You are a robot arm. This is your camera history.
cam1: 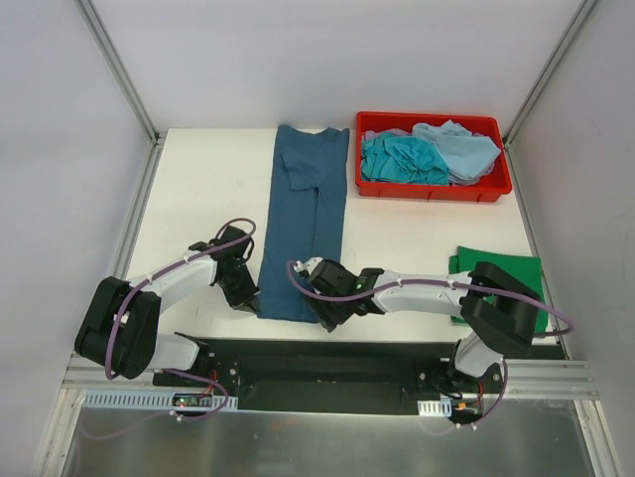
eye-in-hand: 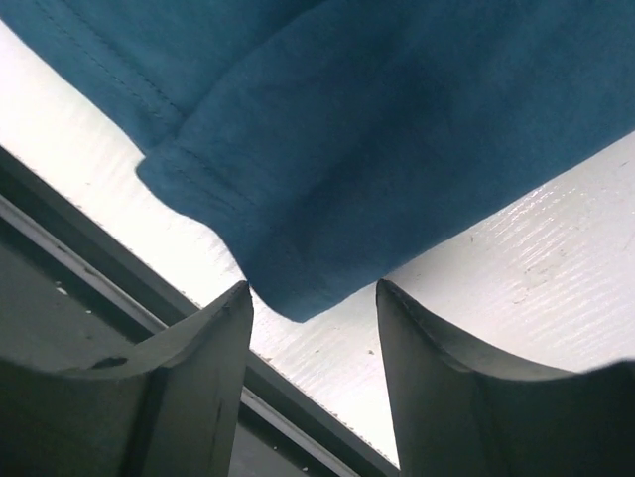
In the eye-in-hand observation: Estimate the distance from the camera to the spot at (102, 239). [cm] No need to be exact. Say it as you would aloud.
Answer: Sixteen centimetres.
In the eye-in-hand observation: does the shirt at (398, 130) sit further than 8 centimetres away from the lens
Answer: Yes.
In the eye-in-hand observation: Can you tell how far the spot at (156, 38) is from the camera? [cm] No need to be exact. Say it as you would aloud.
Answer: Twelve centimetres.
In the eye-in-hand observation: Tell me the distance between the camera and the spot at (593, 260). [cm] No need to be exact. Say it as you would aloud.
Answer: Fourteen centimetres.
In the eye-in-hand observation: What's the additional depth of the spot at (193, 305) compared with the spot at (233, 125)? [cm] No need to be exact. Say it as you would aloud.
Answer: Five centimetres.
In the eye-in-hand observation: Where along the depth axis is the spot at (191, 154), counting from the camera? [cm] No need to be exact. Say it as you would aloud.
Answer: Thirteen centimetres.
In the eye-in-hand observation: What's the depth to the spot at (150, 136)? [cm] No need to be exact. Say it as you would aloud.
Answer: Thirteen centimetres.
